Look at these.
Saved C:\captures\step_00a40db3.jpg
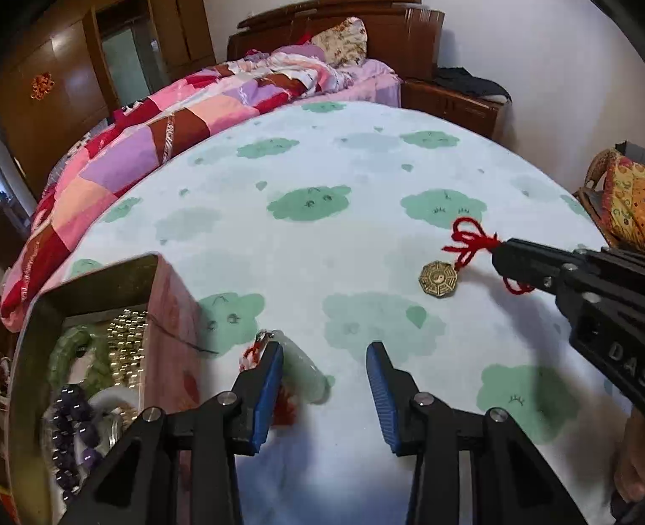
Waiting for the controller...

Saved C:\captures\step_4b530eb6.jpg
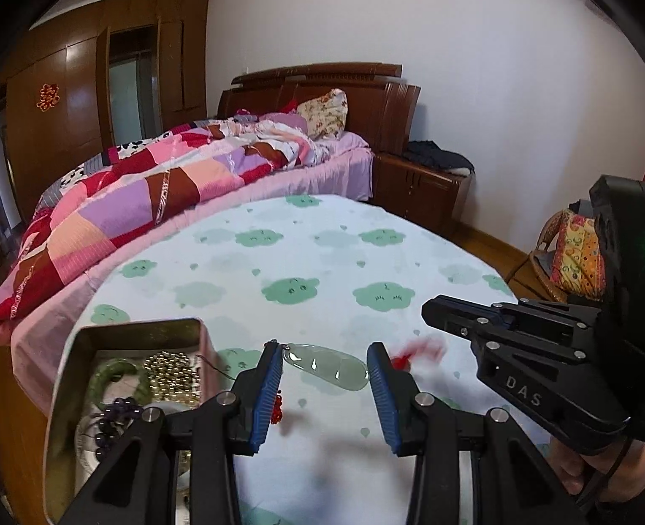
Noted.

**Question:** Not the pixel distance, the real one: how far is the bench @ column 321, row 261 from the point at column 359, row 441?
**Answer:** 22.4 cm

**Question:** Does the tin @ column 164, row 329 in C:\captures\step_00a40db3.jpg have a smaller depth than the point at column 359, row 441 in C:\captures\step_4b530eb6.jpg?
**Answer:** Yep

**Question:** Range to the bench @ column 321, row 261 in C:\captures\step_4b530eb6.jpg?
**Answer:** 33.9 cm

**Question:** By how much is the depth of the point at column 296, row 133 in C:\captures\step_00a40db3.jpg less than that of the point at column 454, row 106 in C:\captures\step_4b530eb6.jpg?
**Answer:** 97.3 cm

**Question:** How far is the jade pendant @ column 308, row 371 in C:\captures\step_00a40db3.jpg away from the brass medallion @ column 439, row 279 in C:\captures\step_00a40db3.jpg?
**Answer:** 9.1 cm

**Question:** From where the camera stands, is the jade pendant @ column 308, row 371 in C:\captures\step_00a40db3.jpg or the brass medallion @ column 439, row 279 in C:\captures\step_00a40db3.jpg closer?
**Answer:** The jade pendant

